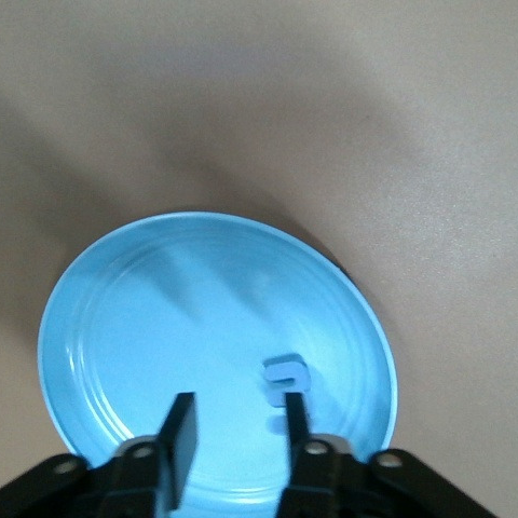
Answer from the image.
Do you know how far the fingertips are from the blue plate at (93, 292)?
=> 11.7 cm
Need the left-right offset of the small blue letter at (285, 376) wrt the fingertips.
=> 2.2 cm right
what's the forward distance to the small blue letter at (285, 376) from the fingertips along the approach axis
=> 7.0 cm
